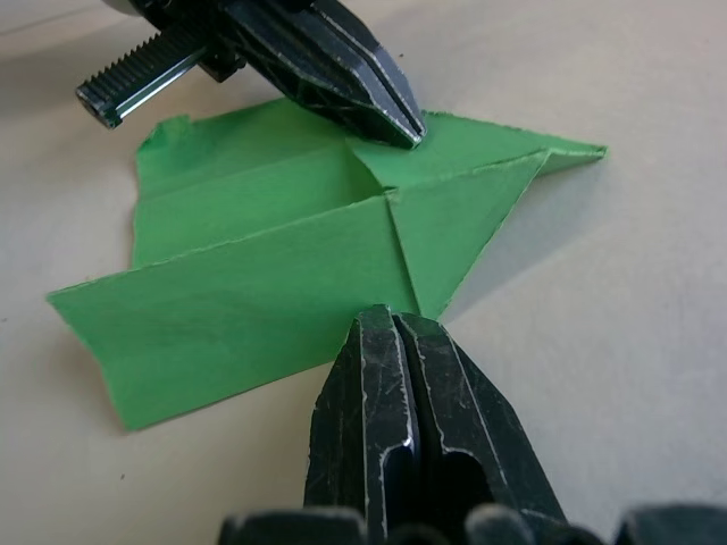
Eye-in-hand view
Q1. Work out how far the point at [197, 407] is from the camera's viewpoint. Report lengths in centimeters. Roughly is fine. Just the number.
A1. 11

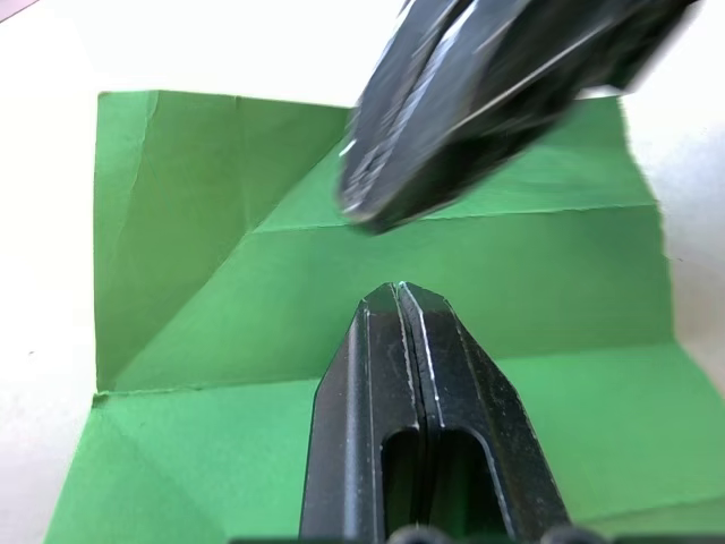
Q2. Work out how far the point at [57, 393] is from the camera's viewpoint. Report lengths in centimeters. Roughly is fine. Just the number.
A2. 9

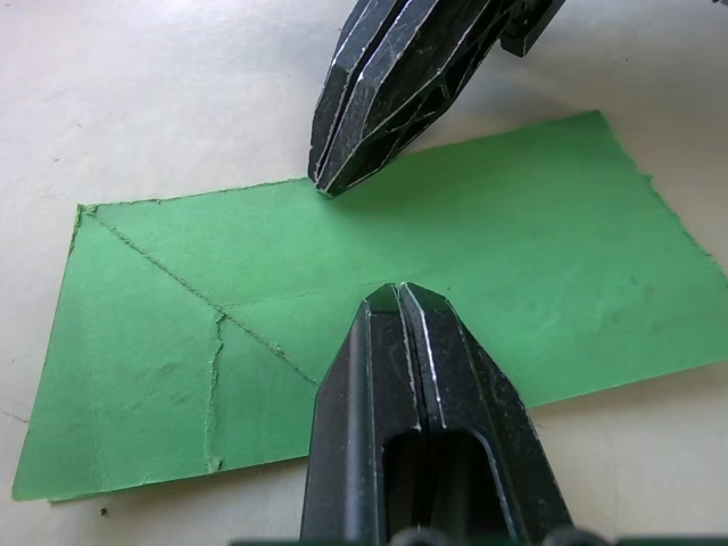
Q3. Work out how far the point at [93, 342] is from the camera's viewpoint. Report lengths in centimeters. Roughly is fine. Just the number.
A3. 10

